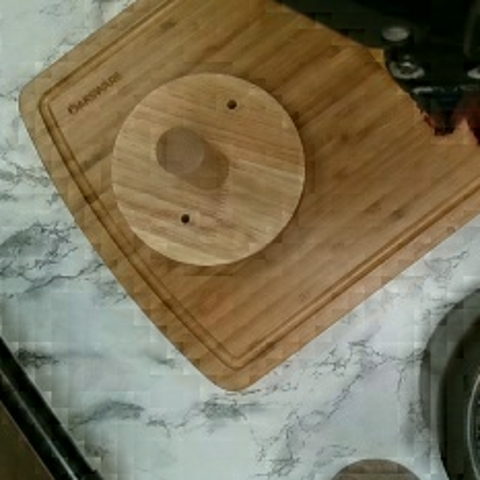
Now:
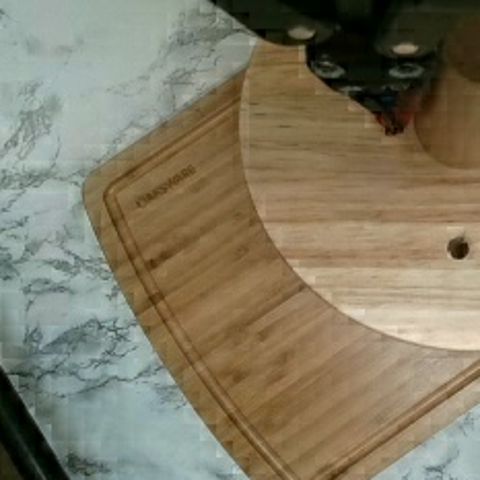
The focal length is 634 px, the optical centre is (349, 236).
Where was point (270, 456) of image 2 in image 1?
[204, 336]
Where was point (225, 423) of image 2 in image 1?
[160, 308]
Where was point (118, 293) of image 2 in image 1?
[57, 198]
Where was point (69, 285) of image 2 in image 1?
[12, 193]
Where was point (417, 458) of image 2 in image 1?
[341, 334]
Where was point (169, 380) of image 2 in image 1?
[109, 275]
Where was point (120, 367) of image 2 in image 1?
[63, 266]
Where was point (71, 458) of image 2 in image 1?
[21, 352]
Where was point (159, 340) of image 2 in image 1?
[96, 236]
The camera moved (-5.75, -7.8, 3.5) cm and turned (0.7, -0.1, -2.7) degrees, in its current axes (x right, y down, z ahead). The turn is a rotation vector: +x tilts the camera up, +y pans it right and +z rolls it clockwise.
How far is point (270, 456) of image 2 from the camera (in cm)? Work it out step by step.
Match in image 1: (204, 336)
Lens distortion: small
Corrected for the turn = (204, 336) rotated by (-0.7, 0.1, 2.7) degrees = (200, 337)
Parallax in y = 337 − 456 = -119 px
Pixels from centre = 337 − 236 = 101 px
Depth = (focal length × move down − pixels from centre × move ahead) ÷ parallax = (634 × (-7.8) − 101 × 3.5) ÷ (-119) = (-4945.2 − 353.5) ÷ (-119) = -5298.7 ÷ (-119) = 44.5 cm
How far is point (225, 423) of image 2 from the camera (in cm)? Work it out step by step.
Match in image 1: (160, 308)
Lens distortion: small
Corrected for the turn = (160, 308) rotated by (-0.7, 0.1, 2.7) degrees = (158, 307)
Parallax in y = 307 − 423 = -116 px
Pixels from centre = 307 − 236 = 71 px
Depth = (focal length × move down − pixels from centre × move ahead) ÷ parallax = (634 × (-7.8) − 71 × 3.5) ÷ (-116) = (-4945.2 − 248.5) ÷ (-116) = -5193.7 ÷ (-116) = 44.8 cm
